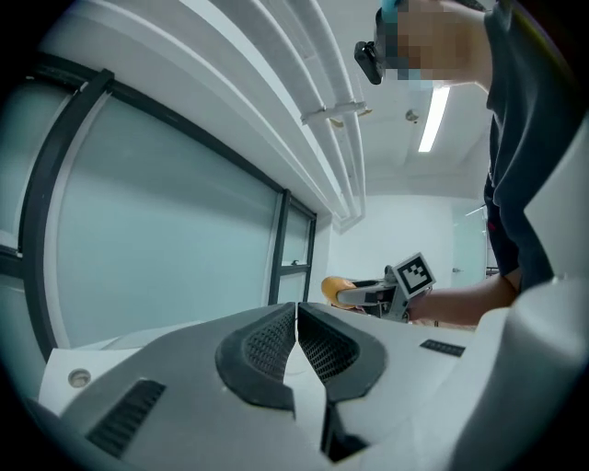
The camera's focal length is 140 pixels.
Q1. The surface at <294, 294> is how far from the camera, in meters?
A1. roughly 2.007 m

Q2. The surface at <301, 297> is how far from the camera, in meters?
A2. roughly 2.196 m

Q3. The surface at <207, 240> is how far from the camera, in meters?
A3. roughly 0.854 m

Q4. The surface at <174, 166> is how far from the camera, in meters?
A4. roughly 0.611 m

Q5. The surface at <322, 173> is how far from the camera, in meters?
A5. roughly 1.528 m

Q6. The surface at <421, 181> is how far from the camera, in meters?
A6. roughly 2.412 m

